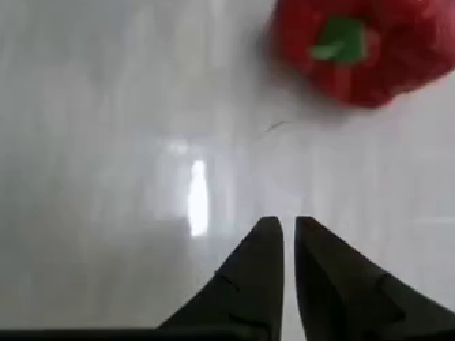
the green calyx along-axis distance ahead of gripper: 3 inches
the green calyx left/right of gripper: right
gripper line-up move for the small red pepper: 1 inch right / 2 inches up
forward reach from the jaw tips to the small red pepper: 3 inches
